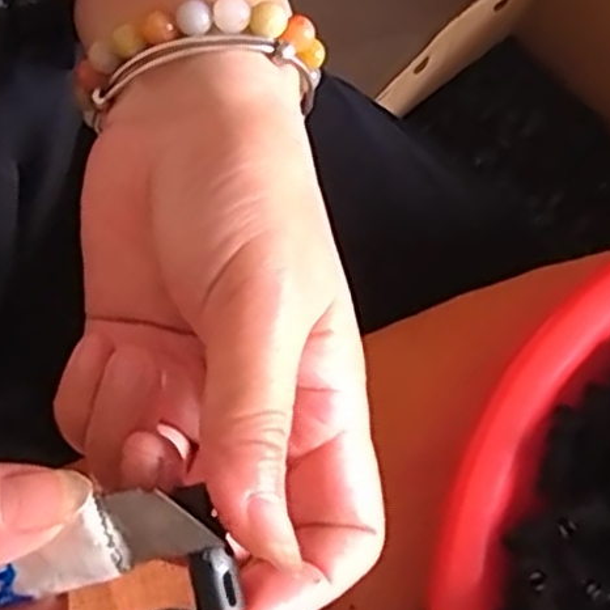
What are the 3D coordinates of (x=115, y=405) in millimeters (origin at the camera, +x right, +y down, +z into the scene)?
(-44, 23, 198)

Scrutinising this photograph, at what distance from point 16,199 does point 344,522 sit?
0.182m

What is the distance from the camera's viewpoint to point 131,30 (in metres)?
0.214

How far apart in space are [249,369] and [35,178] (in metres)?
0.171

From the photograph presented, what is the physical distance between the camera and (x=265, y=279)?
0.607ft

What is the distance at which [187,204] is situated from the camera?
0.192 metres

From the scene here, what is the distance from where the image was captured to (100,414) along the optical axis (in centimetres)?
20.1

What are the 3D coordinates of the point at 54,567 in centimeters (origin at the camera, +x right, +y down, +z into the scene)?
(-5.4, 5.5, 18.6)

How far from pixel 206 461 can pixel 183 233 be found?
50 millimetres

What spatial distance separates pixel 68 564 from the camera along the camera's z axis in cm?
18.5

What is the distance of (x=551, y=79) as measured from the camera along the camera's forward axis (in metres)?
0.795

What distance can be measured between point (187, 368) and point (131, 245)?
0.116 ft

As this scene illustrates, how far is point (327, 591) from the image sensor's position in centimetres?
20.0

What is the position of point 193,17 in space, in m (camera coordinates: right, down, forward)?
(-0.029, -0.075, 0.212)

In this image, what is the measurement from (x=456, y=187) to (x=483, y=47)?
1.628ft

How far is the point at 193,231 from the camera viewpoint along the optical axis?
0.622 ft

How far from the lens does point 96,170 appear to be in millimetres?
218
